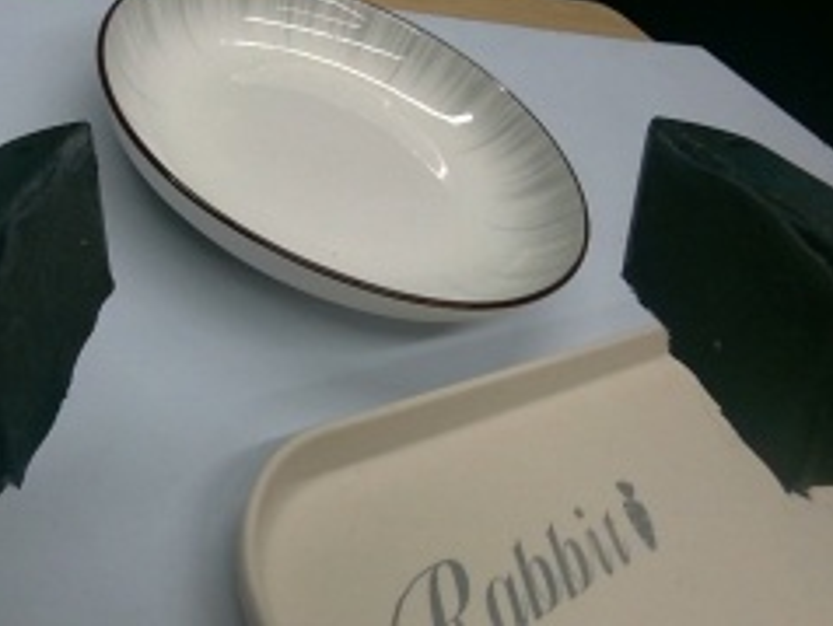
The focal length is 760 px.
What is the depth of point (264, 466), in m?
0.17
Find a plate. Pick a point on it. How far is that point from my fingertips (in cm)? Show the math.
Where the fingertips would meet: pixel (352, 173), depth ≈ 10.8 cm
Plate: pixel (320, 131), depth ≈ 31.1 cm
Forward = object depth − fingertip depth = 31.1 − 10.8 = 20.3 cm
Right of the fingertips ≈ -0.4 cm
Down from the fingertips ≈ -2.6 cm
Total distance = √(forward² + right² + down²) = √(20.3² + (-0.4)² + (-2.6)²) = 20.5 cm
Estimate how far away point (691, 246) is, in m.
0.10
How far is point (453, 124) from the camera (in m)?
0.33
